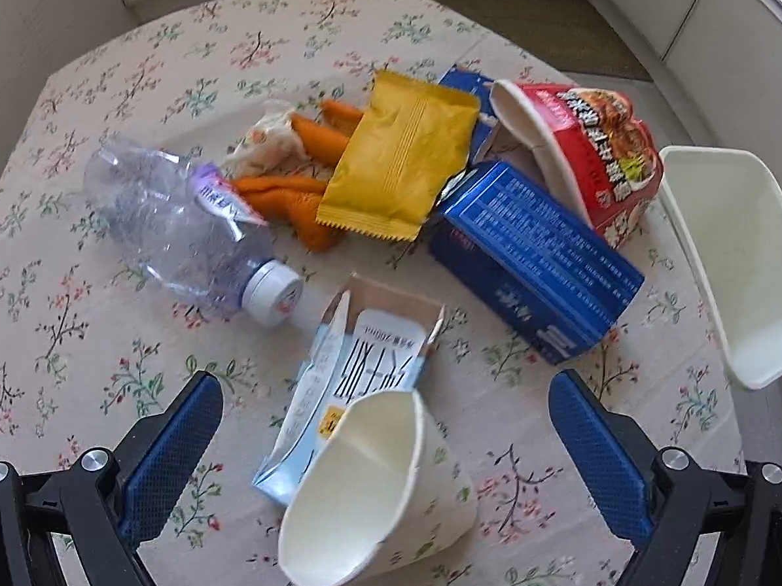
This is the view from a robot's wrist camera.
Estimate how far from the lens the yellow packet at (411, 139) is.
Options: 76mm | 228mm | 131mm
228mm
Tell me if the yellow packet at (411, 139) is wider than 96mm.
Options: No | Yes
No
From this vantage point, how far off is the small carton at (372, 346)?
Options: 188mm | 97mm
188mm
